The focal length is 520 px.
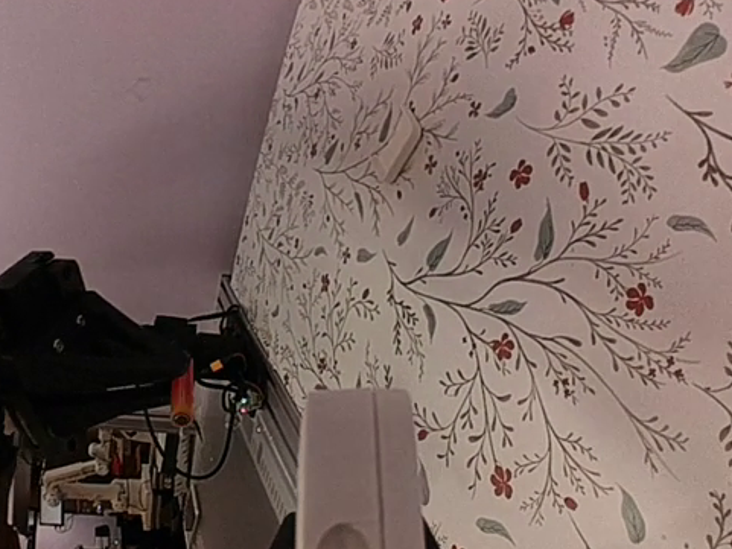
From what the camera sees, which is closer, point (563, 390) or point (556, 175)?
point (563, 390)

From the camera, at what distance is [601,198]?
228mm

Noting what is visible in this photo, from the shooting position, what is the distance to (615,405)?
0.207m

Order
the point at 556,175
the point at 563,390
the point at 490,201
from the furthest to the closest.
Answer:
the point at 490,201 → the point at 556,175 → the point at 563,390

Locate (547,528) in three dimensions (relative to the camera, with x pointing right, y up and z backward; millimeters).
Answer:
(90, -125, -226)

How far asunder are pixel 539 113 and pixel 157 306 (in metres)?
0.735

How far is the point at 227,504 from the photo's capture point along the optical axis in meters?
0.705

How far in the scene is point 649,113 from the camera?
8.07 inches

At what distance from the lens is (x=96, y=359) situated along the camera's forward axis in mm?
215

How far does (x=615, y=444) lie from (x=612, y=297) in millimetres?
66

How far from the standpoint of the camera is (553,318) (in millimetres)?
247

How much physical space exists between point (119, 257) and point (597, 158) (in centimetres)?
75.0

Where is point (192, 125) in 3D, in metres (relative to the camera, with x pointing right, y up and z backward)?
(-0.271, 0.234, -0.762)

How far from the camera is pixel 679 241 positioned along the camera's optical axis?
18.9cm

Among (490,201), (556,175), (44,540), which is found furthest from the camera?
(44,540)

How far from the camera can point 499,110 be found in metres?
0.300

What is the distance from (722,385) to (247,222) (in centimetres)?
70.2

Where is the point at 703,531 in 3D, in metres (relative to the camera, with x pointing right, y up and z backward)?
(0.132, -0.100, -0.156)

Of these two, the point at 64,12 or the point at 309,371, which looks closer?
the point at 309,371

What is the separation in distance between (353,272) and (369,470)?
0.386 m

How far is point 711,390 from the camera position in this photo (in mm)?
167

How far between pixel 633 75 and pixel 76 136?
2.461 ft

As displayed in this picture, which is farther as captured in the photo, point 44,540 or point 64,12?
point 44,540
